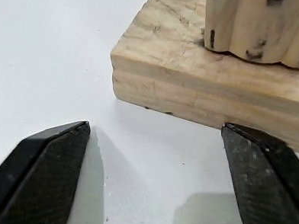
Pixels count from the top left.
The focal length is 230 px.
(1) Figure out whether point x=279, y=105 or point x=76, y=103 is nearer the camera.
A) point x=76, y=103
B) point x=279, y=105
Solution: B
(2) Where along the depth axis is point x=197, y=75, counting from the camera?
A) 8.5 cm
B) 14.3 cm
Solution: A
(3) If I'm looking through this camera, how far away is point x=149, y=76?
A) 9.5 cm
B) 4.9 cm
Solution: A
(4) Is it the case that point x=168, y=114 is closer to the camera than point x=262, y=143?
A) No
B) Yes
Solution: A
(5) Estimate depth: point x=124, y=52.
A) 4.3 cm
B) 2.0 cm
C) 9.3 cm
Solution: C
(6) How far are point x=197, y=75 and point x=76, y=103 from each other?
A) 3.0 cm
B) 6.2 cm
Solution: B
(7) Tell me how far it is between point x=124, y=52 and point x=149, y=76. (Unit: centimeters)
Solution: 1.4 cm
